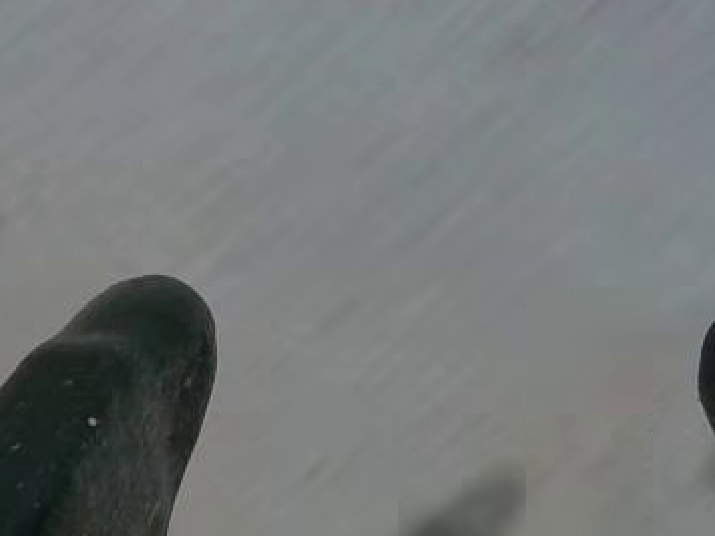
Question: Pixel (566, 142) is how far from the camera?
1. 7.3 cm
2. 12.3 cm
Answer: 2

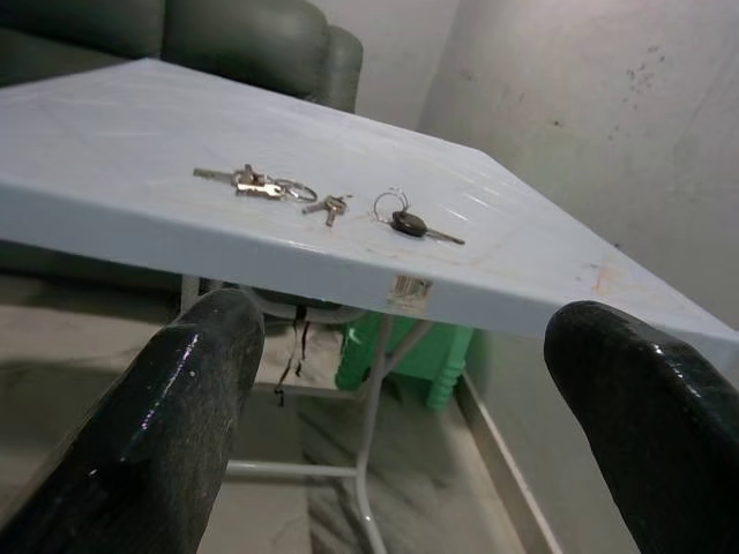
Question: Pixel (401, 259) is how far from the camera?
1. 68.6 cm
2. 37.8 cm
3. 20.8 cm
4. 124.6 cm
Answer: 2

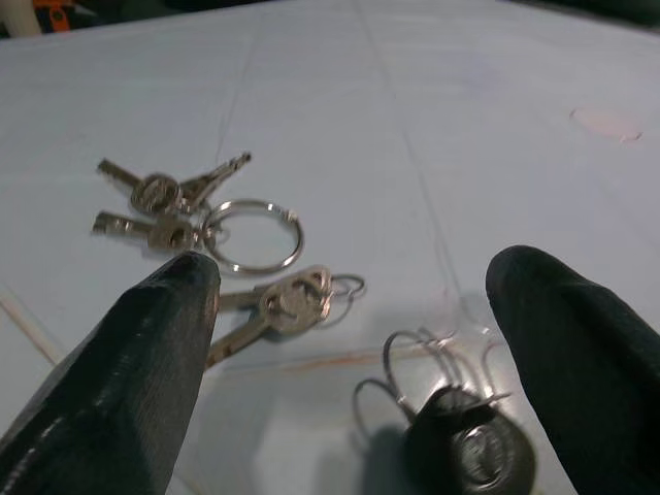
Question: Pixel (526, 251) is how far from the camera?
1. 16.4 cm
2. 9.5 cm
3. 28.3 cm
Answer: 2

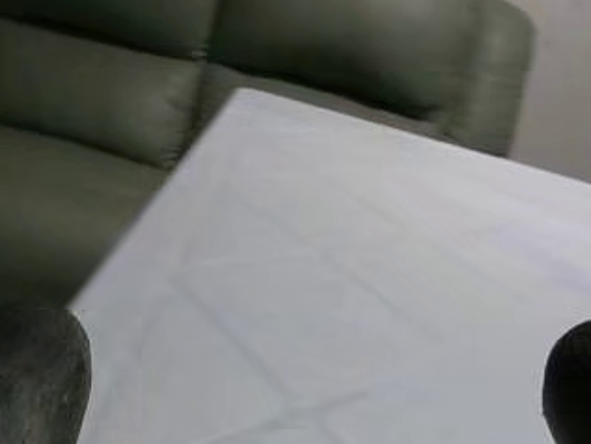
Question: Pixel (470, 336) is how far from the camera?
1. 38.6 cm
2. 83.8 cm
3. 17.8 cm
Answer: 1

